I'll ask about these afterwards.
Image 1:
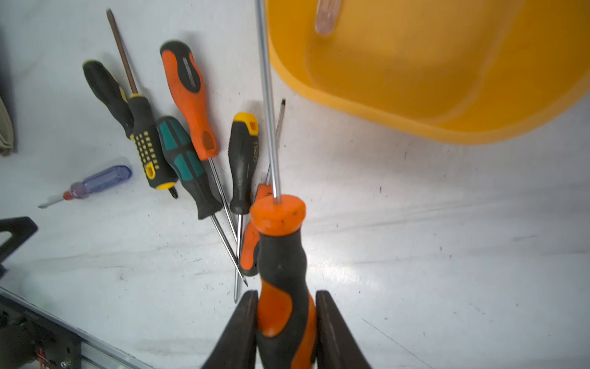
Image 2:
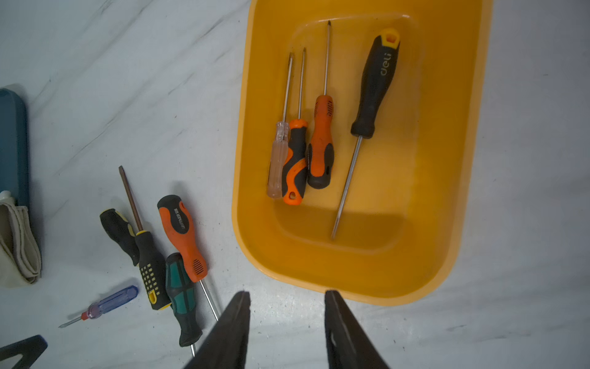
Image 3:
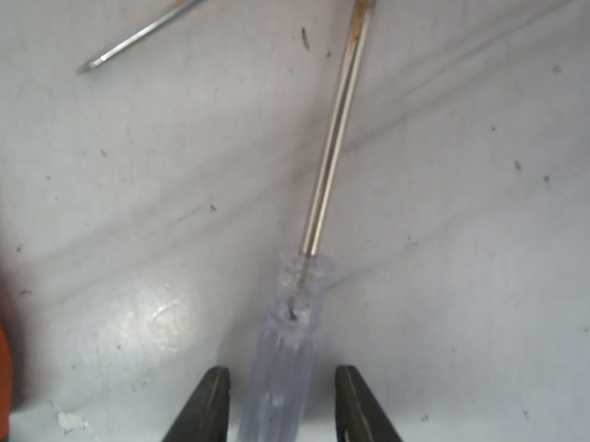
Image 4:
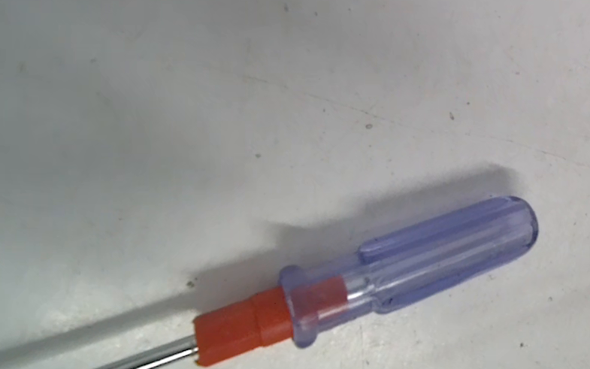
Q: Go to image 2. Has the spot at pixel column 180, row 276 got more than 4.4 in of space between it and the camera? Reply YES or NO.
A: YES
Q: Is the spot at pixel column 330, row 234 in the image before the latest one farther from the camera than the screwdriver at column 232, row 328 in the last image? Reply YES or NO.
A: NO
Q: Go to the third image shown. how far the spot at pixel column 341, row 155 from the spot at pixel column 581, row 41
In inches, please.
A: approx. 2.6 in
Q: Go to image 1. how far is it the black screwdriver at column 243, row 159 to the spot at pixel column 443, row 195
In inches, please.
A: approx. 6.6 in
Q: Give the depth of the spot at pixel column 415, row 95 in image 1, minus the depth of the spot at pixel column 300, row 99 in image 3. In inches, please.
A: 3.1 in
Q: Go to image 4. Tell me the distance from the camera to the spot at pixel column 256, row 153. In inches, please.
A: approx. 5.6 in
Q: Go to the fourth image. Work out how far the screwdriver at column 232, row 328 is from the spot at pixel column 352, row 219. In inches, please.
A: approx. 1.7 in
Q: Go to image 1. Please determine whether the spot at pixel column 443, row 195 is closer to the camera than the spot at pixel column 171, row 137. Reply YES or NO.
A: YES
